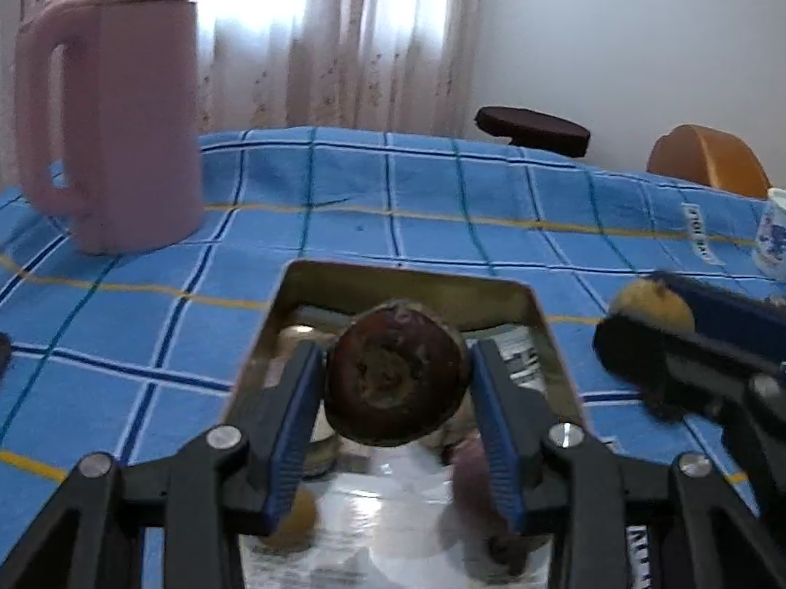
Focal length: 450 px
Planning a pinch grasp on the dark purple-brown round fruit @ column 395, row 374: how wide is it? Measure in m. Reply in plain English.
Somewhere near 0.037 metres.

Next, the distance between the blue checked cloth @ column 334, row 194 and the pink kettle @ column 110, row 121. Measure in m. Reply in plain English.
Close to 0.224 metres.

The dark purple-brown round fruit @ column 395, row 374 or the shiny rectangular tray @ column 408, row 281, farther from camera? Reply in plain English.
It's the shiny rectangular tray.

Could you figure out which of the pink kettle @ column 110, row 121 and the blue checked cloth @ column 334, row 194 is farther away? Reply in plain English.
That's the blue checked cloth.

